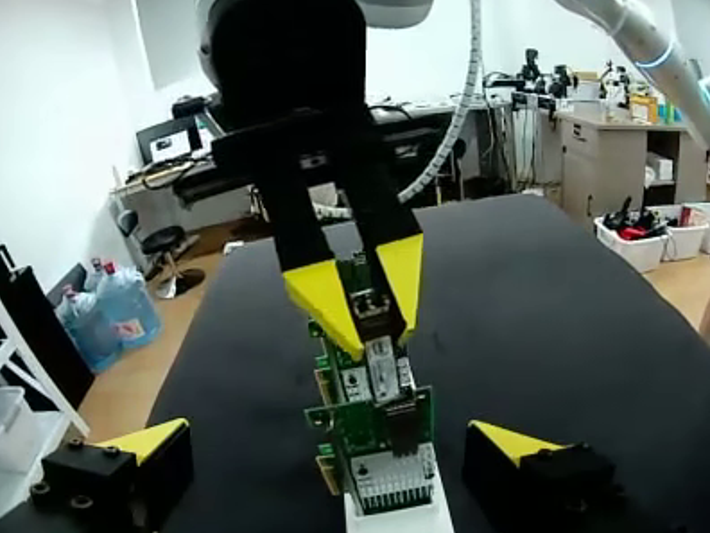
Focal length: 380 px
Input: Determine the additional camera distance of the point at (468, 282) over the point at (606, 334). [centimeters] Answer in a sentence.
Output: The depth gap between the point at (606, 334) and the farther point at (468, 282) is 14.6 cm.
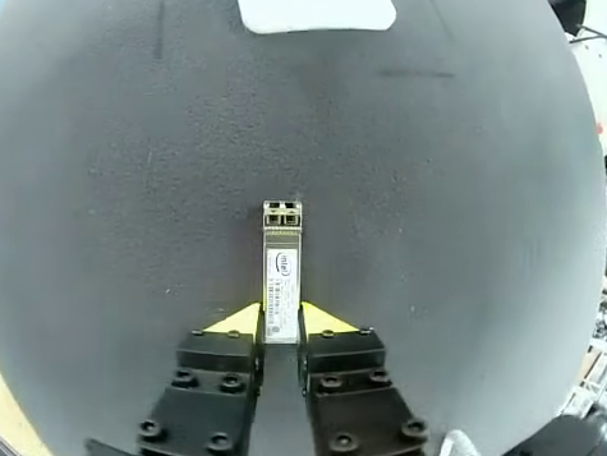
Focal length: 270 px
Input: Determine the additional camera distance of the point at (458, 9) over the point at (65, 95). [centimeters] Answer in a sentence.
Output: The depth gap between the point at (65, 95) and the farther point at (458, 9) is 3.7 cm.
